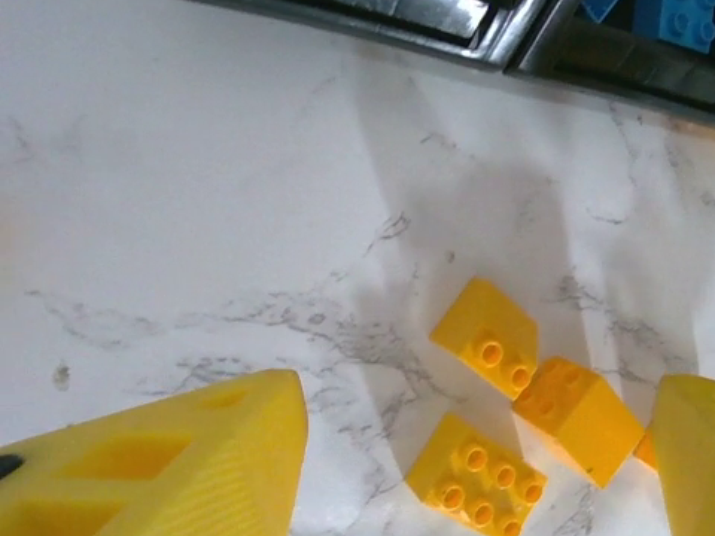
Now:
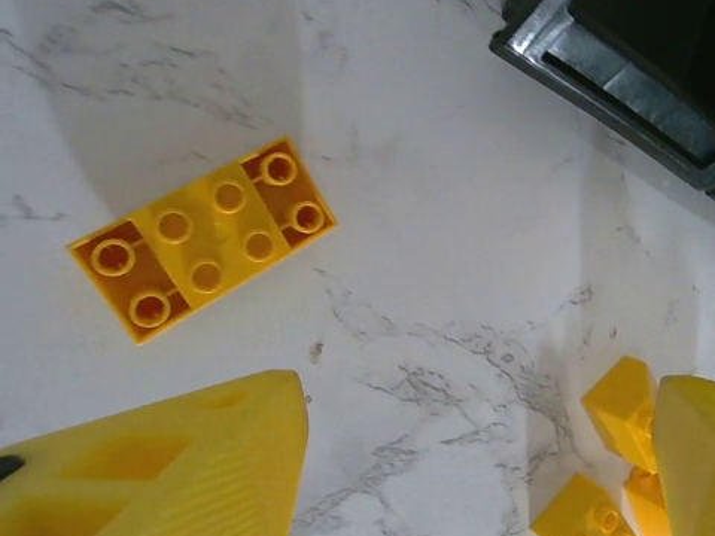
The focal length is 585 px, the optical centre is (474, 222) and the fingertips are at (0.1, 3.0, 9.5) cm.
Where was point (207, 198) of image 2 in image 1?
out of view
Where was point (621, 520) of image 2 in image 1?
[495, 452]
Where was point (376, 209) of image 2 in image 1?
[81, 206]
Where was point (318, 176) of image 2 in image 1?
out of view
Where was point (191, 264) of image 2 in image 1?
out of view
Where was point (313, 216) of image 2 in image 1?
out of view
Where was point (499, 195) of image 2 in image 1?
[245, 146]
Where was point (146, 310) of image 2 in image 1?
out of view
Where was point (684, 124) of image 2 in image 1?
[427, 3]
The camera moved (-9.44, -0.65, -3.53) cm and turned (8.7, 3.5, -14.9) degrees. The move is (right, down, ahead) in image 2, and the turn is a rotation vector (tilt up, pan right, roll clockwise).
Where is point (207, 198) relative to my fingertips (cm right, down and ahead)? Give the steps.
Same point in image 1: out of view, so can't triangulate
Depth ≈ 16.0 cm
Right of the camera = (x - centre x) * depth / focal length = (207 - 474) * 16.0 / 585 = -7.3 cm
Down from the camera = (y - centre y) * depth / focal length = (198 - 222) * 16.0 / 585 = -0.7 cm
Offset = (right, down, depth) - fingertips = (-7.3, -0.7, 16.0) - (0.1, 3.0, 9.5) = (-7.4, -3.7, 6.5) cm
Would closing now pinch that exact spot? no
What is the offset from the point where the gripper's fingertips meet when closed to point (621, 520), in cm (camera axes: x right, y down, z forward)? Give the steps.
Same point in image 1: (495, 452)
Lens distortion: small
Corrected for the turn = (495, 452) rotated by (-8.7, -3.5, 14.9) degrees = (383, 554)
Parallax in x = 383 - 621 = -238 px
Pixels from centre = 383 - 474 = -91 px
Depth = (focal length * move right - pixels from centre * move ahead) / parallax = (585 * (-9.44) - (-91) * (-3.53)) / (-238) = (-5522.4 - 321.23) / (-238) = -5843.63 / (-238) = 24.6 cm
Right of the camera = (x - centre x) * depth / focal length = (621 - 474) * 24.6 / 585 = 6.2 cm
Down from the camera = (y - centre y) * depth / focal length = (520 - 222) * 24.6 / 585 = 12.5 cm
Offset = (right, down, depth) - fingertips = (6.2, 12.5, 24.6) - (0.1, 3.0, 9.5) = (6.1, 9.5, 15.1) cm
Would closing now pinch that exact spot? no
